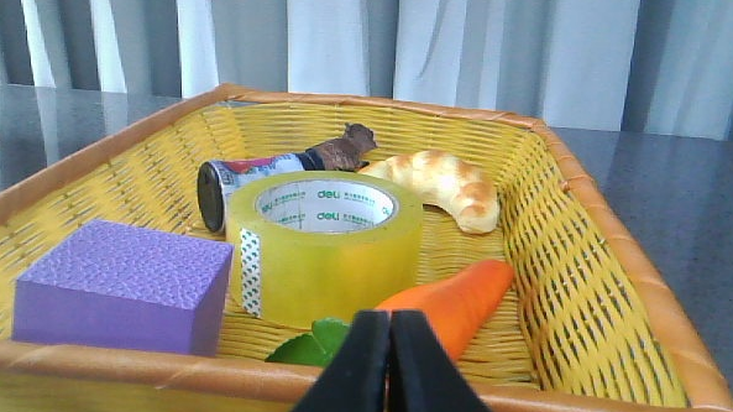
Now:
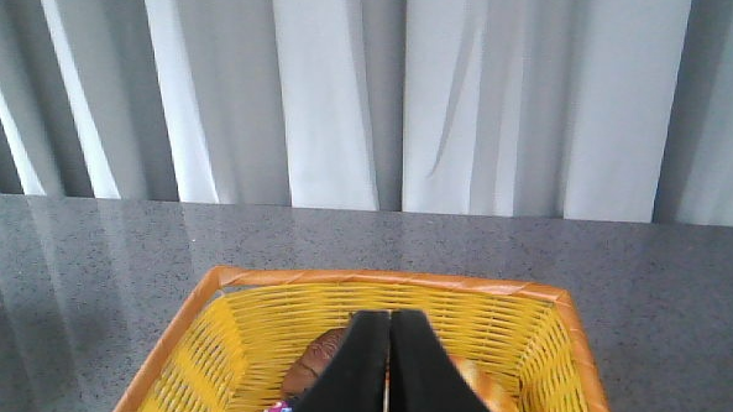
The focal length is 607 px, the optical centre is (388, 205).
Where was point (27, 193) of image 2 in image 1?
[37, 85]
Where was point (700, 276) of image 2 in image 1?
[663, 158]
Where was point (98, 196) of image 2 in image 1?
[104, 89]
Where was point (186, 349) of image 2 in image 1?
[197, 123]
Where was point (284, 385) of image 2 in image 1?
hidden
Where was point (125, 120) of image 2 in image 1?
[139, 16]
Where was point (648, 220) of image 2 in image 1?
[617, 129]
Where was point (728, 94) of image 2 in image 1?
[688, 3]
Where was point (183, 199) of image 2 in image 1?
[186, 96]
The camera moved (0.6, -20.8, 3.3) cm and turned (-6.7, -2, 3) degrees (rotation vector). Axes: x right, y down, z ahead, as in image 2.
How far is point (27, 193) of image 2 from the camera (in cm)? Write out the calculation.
In image 1: (37, 85)
Lens distortion: small
With the camera's turn undone = (37, 85) rotated by (6.7, 2, -3) degrees = (48, 31)
Disparity in y = 31 - 193 = -162 px
Pixels from centre = 31 - 205 = -174 px
Depth = (focal length · move down - pixels from centre · move ahead) / disparity = (607 · (-20.8) - (-174) · 3.3) / (-162) = (-12625.6 - (-574.2)) / (-162) = -12051.4 / (-162) = 74.4 cm
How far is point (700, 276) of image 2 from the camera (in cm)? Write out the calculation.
In image 1: (663, 158)
Lens distortion: small
With the camera's turn undone = (663, 158) rotated by (6.7, 2, -3) degrees = (689, 69)
Disparity in y = 69 - 276 = -207 px
Pixels from centre = 69 - 205 = -136 px
Depth = (focal length · move down - pixels from centre · move ahead) / disparity = (607 · (-20.8) - (-136) · 3.3) / (-207) = (-12625.6 - (-448.8)) / (-207) = -12176.8 / (-207) = 58.8 cm
